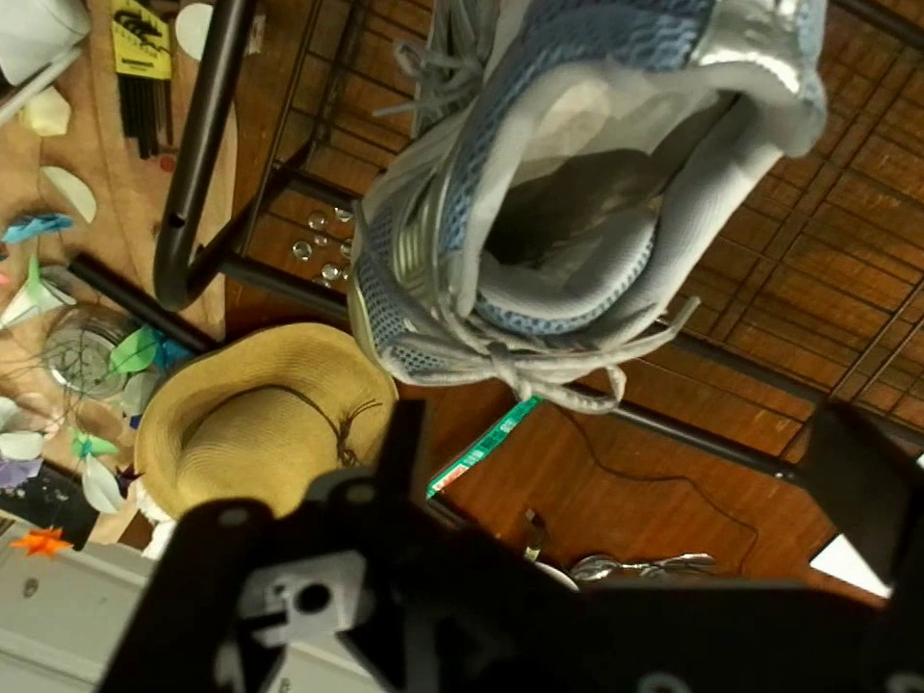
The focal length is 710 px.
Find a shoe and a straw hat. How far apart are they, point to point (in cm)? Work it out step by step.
Shoe: at (543, 215), depth ≈ 22.6 cm
Straw hat: at (269, 415), depth ≈ 73.4 cm
Offset in the image plane ≈ 26.5 cm
Depth offset = 73.4 − 22.6 = 50.8 cm
Total distance = √(offset in the image plane² + depth offset²) = √(26.5² + 50.8²) = 57.3 cm
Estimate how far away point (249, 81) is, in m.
0.650
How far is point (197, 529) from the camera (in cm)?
10.3
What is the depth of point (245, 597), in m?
0.093
